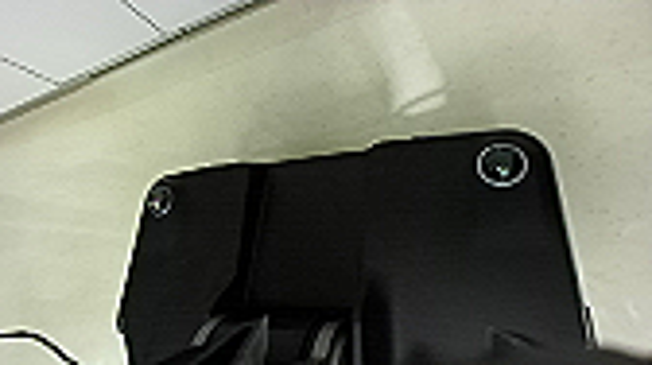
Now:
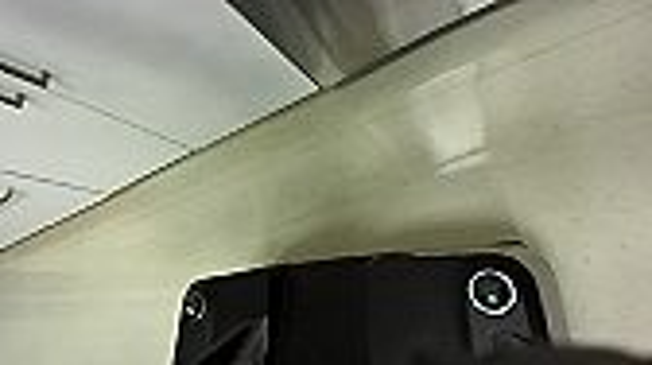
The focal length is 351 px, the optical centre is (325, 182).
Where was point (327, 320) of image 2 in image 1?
[314, 212]
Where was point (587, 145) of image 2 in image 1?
[578, 70]
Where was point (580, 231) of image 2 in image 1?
[563, 151]
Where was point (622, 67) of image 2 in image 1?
out of view
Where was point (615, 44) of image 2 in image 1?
out of view
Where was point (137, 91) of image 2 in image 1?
out of view
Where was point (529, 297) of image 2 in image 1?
[540, 169]
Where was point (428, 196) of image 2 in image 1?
[416, 116]
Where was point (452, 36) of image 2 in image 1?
out of view
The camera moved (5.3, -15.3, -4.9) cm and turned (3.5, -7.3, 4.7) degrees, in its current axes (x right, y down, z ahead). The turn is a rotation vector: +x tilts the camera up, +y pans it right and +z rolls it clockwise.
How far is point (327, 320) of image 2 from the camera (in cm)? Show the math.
In image 1: (314, 212)
Lens distortion: small
With the camera's turn undone = (314, 212) rotated by (-3.5, 7.3, -4.7) degrees = (362, 233)
Disparity in y = 233 - 320 = -87 px
Pixels from centre = 233 - 182 = 51 px
Depth = (focal length * move down - pixels from centre * move ahead) / disparity = (351 * (-15.3) - 51 * (-4.9)) / (-87) = (-5370.3 - (-249.9)) / (-87) = -5120.4 / (-87) = 58.9 cm
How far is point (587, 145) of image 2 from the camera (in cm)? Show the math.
In image 1: (578, 70)
Lens distortion: small
With the camera's turn undone = (578, 70) rotated by (-3.5, 7.3, -4.7) degrees = (636, 59)
Disparity in y = 59 - 145 = -86 px
Pixels from centre = 59 - 182 = -123 px
Depth = (focal length * move down - pixels from centre * move ahead) / disparity = (351 * (-15.3) - (-123) * (-4.9)) / (-86) = (-5370.3 - 602.7) / (-86) = -5973 / (-86) = 69.5 cm
